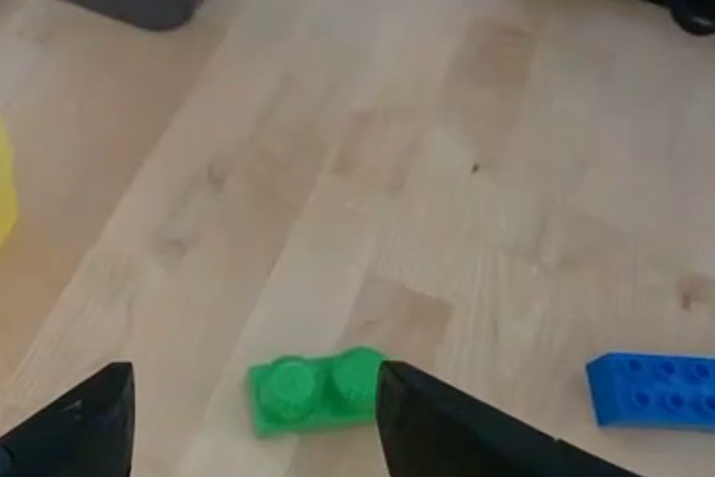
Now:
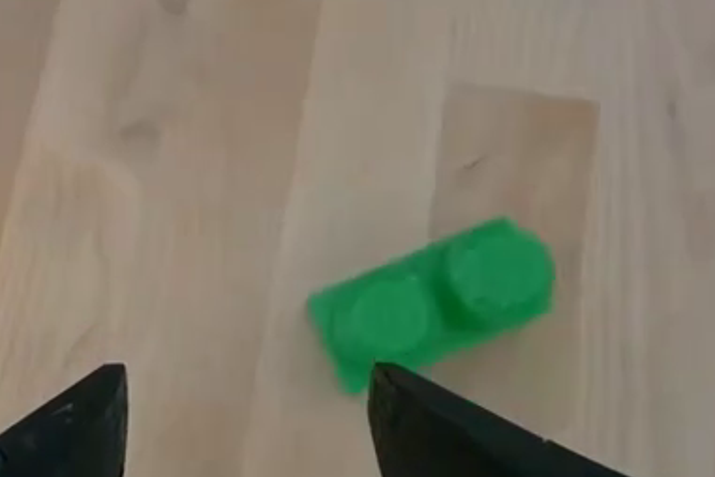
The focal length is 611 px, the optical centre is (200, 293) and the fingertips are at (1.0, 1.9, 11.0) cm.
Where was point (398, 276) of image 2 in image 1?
[305, 362]
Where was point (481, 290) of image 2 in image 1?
[351, 385]
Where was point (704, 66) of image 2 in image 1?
[517, 306]
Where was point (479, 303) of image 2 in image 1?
[348, 393]
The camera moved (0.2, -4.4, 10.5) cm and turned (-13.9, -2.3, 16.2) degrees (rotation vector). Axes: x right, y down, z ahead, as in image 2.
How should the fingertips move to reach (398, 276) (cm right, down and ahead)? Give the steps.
Same point in image 1: (305, 362)
Lens distortion: small
With the camera's turn undone = (305, 362) rotated by (13.9, 2.3, -16.2) degrees = (325, 179)
Disparity in y = 179 − 276 = -97 px
Pixels from centre = 179 − 293 = -114 px
Depth = (focal length × move down − pixels from centre × move ahead) ÷ disparity = (611 × (-4.4) − (-114) × 10.5) ÷ (-97) = (-2688.4 − (-1197)) ÷ (-97) = -1491.4 ÷ (-97) = 15.4 cm
Right of the camera = (x − centre x) × depth ÷ focal length = (398 − 200) × 15.4 ÷ 611 = 5.0 cm
Down from the camera = (y − centre y) × depth ÷ focal length = (276 − 293) × 15.4 ÷ 611 = -0.4 cm
From the fingertips = (right, down, depth) − fingertips = (5.0, -0.4, 15.4) − (1.0, 1.9, 11.0) = (4.0, -2.3, 4.4) cm
Between the fingers? no
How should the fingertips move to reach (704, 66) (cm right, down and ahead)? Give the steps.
Same point in image 1: (517, 306)
Lens distortion: small
With the camera's turn undone = (517, 306) rotated by (13.9, 2.3, -16.2) degrees = (532, 56)
Disparity in x = 532 − 704 = -172 px
Pixels from centre = 532 − 200 = 332 px
Depth = (focal length × move right − pixels from centre × move ahead) ÷ disparity = (611 × 0.2 − 332 × 10.5) ÷ (-172) = (122.2 − 3486) ÷ (-172) = -3363.8 ÷ (-172) = 19.6 cm
Right of the camera ≈ 16.4 cm
Down from the camera ≈ -7.4 cm
From the fingertips = (right, down, depth) − fingertips = (16.4, -7.4, 19.6) − (1.0, 1.9, 11.0) = (15.4, -9.3, 8.6) cm
Between the fingers? no
